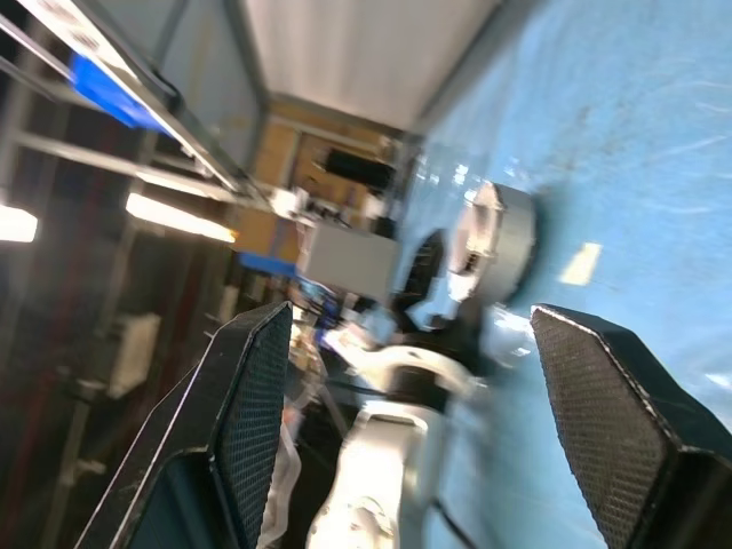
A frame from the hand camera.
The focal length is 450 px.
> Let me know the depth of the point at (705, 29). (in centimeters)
21.7 centimeters
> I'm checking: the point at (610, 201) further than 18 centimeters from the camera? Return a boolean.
true
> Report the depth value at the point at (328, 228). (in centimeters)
80.3 centimeters
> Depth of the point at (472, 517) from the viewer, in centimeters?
29.6 centimeters
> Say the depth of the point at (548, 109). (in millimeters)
369 millimeters
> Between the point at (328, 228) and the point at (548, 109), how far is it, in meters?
0.485 meters
